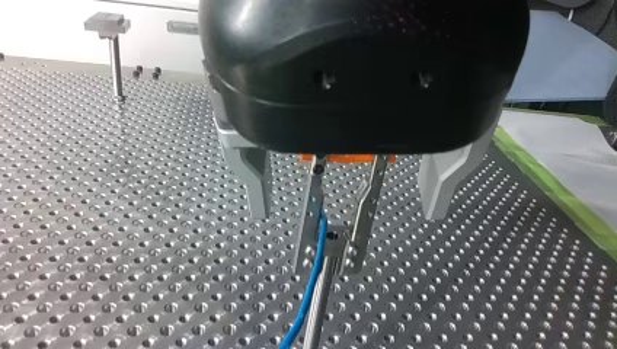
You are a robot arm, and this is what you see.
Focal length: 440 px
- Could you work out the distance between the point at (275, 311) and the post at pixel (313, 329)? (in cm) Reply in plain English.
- approx 10.3 cm
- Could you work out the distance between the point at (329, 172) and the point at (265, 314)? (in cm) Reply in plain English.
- approx 23.8 cm
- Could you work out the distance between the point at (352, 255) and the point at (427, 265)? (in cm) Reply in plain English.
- approx 21.7 cm
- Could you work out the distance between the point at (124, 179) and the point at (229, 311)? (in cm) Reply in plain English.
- approx 20.6 cm
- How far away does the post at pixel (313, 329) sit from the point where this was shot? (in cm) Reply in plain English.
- Looks like 21.9 cm.
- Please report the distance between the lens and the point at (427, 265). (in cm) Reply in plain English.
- Roughly 39.3 cm from the viewpoint.
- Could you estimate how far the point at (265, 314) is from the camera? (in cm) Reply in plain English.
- Looks like 31.3 cm.
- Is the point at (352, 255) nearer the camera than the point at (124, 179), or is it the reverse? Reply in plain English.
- That would be the point at (352, 255).
